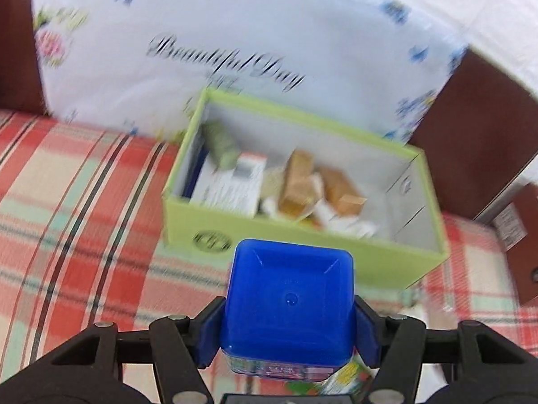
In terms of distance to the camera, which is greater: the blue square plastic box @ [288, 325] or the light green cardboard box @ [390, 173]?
the light green cardboard box
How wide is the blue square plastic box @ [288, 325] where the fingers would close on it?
52 mm
